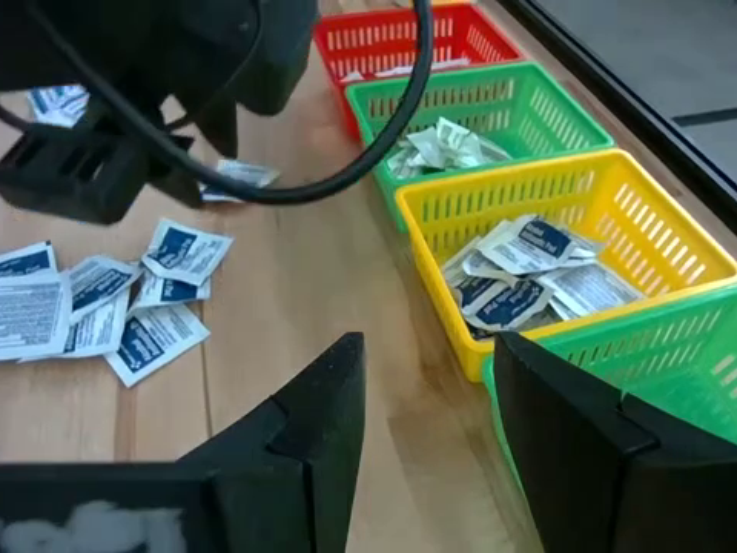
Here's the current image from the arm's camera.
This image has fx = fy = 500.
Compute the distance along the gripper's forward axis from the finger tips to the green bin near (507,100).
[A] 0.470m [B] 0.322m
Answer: [B] 0.322m
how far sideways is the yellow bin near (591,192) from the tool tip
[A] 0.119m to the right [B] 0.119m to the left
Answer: [A] 0.119m to the right
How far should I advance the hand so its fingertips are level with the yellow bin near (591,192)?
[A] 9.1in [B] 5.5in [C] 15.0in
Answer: [A] 9.1in
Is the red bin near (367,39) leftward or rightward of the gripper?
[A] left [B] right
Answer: [A] left
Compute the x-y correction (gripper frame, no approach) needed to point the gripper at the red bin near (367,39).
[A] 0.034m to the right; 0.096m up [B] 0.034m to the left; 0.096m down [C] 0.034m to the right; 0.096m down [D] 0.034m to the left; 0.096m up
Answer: [D] 0.034m to the left; 0.096m up
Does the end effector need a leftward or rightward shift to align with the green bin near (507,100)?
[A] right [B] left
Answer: [A] right
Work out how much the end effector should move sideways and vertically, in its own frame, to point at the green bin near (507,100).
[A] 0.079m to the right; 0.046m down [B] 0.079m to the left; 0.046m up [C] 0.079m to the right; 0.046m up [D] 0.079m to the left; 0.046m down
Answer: [C] 0.079m to the right; 0.046m up
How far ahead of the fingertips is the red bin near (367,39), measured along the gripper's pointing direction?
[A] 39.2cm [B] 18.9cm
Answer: [A] 39.2cm
